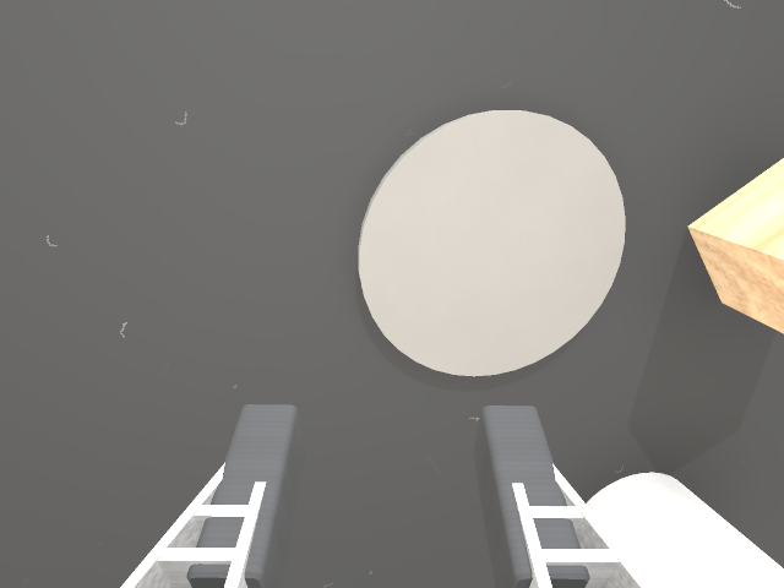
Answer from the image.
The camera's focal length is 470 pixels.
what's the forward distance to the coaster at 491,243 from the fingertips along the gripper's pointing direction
2.9 inches

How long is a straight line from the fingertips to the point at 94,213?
4.1 inches

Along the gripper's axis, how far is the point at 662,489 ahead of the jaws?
2.2 inches

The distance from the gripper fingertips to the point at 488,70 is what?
4.1 inches

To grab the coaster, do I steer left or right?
right

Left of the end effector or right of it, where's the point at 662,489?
right

